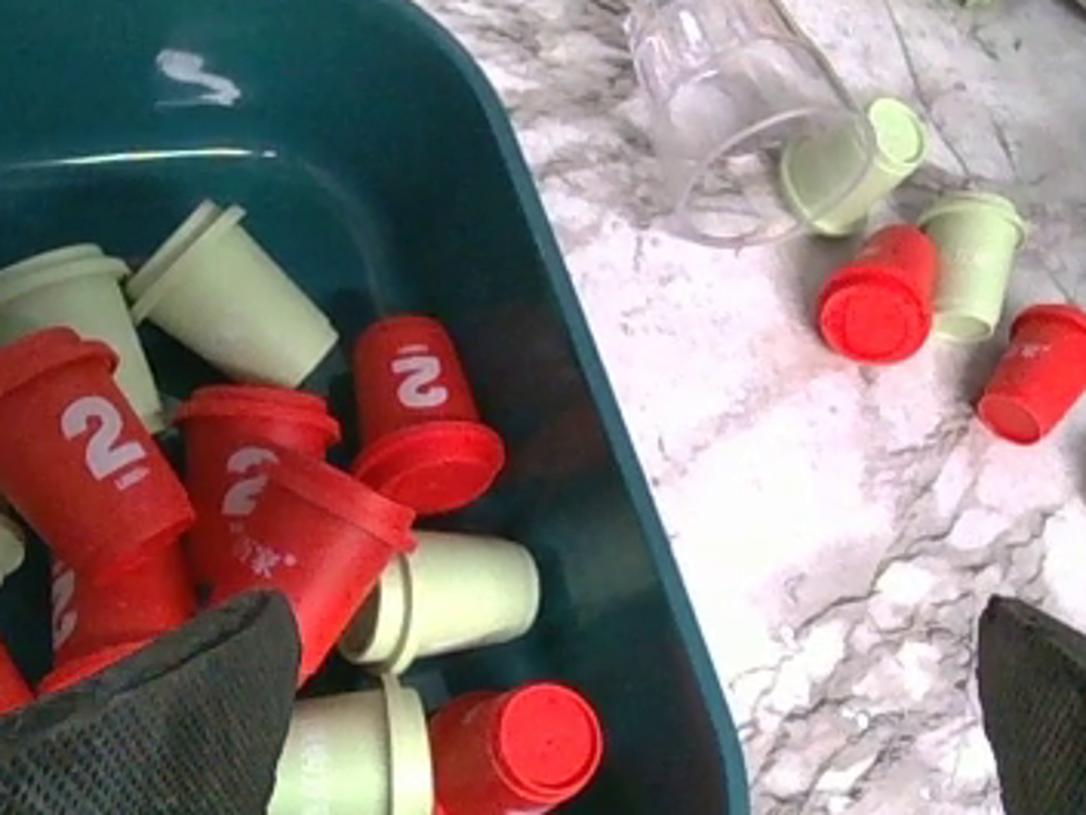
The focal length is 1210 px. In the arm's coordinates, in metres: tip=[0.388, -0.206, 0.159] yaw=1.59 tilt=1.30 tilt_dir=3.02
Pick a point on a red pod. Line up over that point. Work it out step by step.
Red pod: pixel (432, 453)
Spot straight below the gripper: (359, 755)
Error right in the image ≈ 0.011 m
Error up in the image ≈ 0.070 m
Image right, in the arm's axes = (cos(yaw), sin(yaw)) = (cos(1.59), sin(1.59)) = (-0.019, 1.000)
Image up, in the arm's axes = (-sin(yaw), cos(yaw)) = (-1.000, -0.019)
Move = error right × image right + error up × image up = 0.011 × (-0.019, 1.000) + 0.070 × (-1.000, -0.019) = (-0.070, 0.010) m
Goal = tip + move = (0.388, -0.206) + (-0.070, 0.010) = (0.318, -0.196) m
Distance to move = √((-0.070)² + 0.010²) = 0.071 m
Lined up before moving (within 0.02 m)? 0.071 ≥ 0.02, so no
